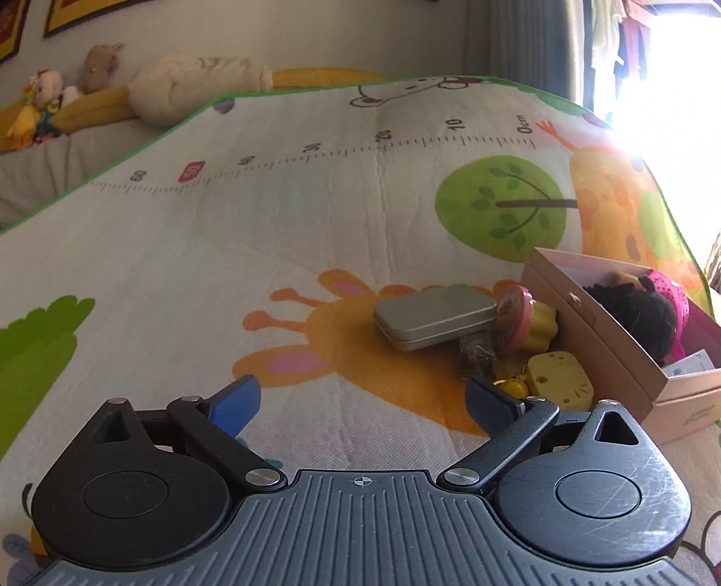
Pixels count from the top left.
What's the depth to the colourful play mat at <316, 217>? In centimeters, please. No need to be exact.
38
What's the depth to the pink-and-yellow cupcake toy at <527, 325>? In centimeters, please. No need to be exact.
22
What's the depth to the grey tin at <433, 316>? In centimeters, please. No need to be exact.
24
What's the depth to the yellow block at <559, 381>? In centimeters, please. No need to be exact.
19
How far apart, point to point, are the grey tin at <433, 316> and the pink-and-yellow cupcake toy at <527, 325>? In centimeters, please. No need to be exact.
7
